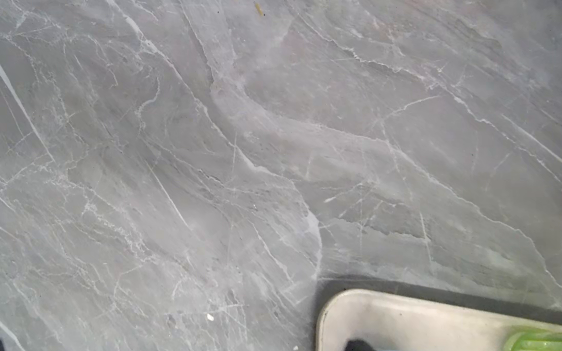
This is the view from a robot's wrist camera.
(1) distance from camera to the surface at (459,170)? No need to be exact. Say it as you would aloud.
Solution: Thirty-nine centimetres
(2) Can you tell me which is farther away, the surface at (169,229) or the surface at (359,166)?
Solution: The surface at (359,166)
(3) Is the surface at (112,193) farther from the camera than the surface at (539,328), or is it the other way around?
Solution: The surface at (539,328)
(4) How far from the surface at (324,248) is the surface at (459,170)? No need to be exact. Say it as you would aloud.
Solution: Fifteen centimetres
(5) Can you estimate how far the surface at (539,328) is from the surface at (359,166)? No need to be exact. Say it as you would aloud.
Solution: Eighteen centimetres
